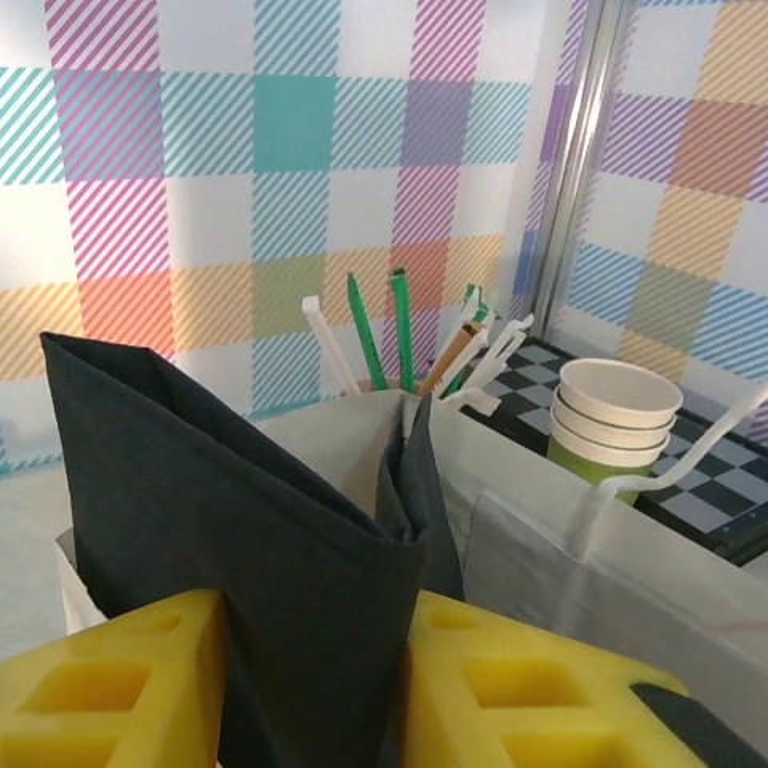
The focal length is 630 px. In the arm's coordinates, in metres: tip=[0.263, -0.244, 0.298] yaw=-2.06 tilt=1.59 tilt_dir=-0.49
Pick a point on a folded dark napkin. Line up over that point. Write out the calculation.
Folded dark napkin: pixel (228, 528)
Spot straight below the gripper: (303, 623)
Gap right in the image ~ -0.011 m
Gap up in the image ~ 0.000 m
Image right, in the arm's axes = (cos(yaw), sin(yaw)) = (cos(-2.06), sin(-2.06)) = (-0.470, -0.883)
Image up, in the arm's axes = (-sin(yaw), cos(yaw)) = (0.883, -0.470)
Move = gap right * image right + gap up * image up = -0.011 * (-0.470, -0.883) + 0.000 * (0.883, -0.470) = (0.005, 0.010) m
Goal = tip + move = (0.263, -0.244) + (0.005, 0.010) = (0.268, -0.234) m
Distance to move = sqrt(0.005**2 + 0.010**2) = 0.011 m
Lined up already (within 0.02 m)? 0.011 < 0.02, so yes
